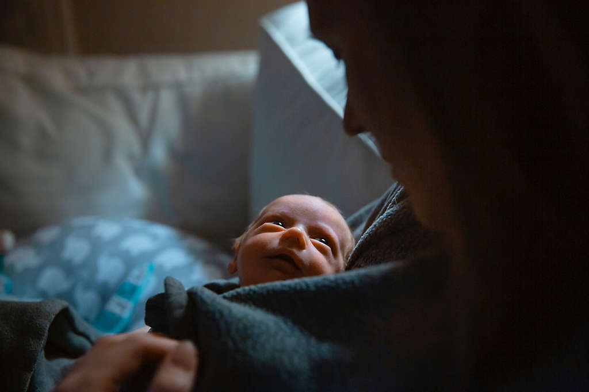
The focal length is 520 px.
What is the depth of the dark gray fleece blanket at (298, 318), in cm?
37.2
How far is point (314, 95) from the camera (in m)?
0.946
